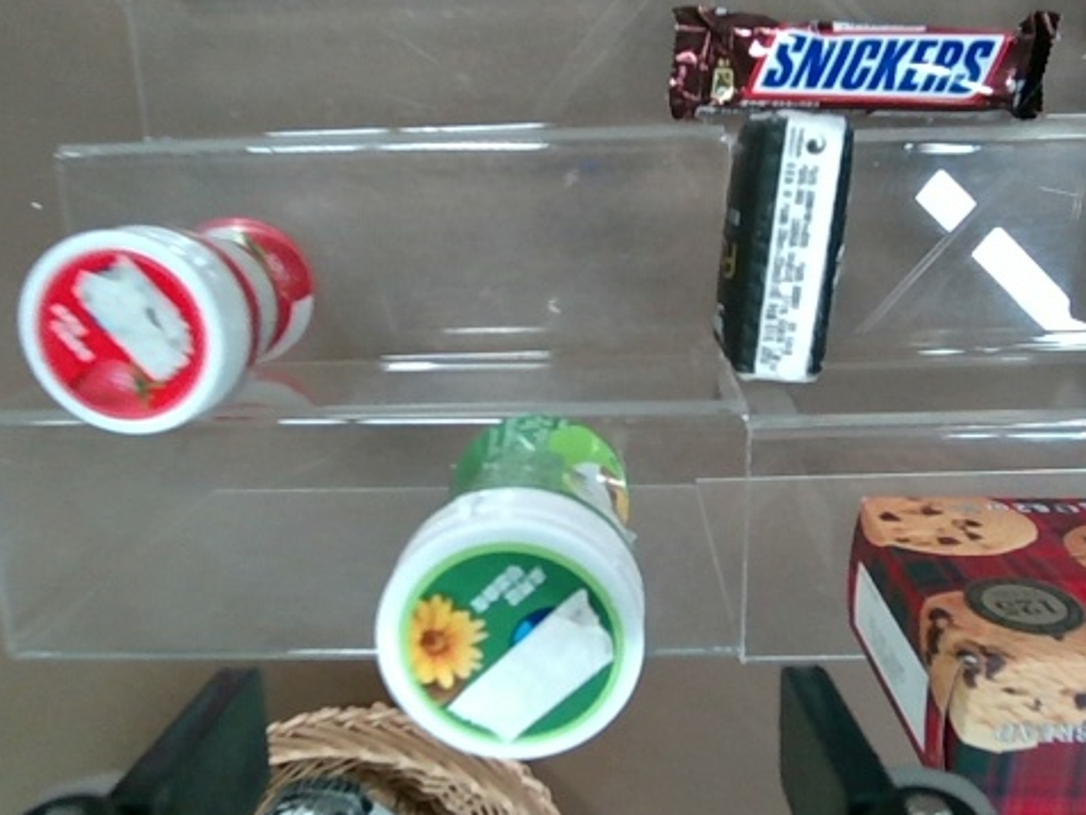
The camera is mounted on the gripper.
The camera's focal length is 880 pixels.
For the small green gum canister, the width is 52 millimeters.
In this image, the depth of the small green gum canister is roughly 174 millimeters.
